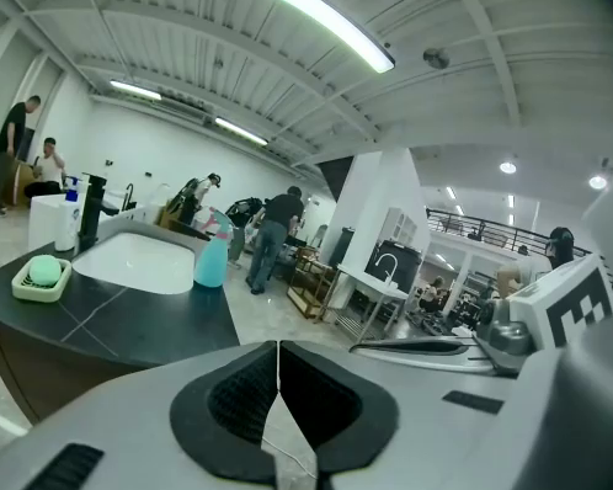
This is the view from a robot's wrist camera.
Input: How far off is the bottle at (213, 259) from whoever took this picture (cm)?
Output: 43 cm
Input: Is pixel (164, 175) less than 800 cm away from where the picture was taken? Write 1 for yes and 0 for no.
Output: 1
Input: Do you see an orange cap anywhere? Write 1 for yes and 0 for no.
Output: 0
Input: Which has the larger depth value, pixel (385, 357) or pixel (316, 168)?
Output: Pixel (316, 168)
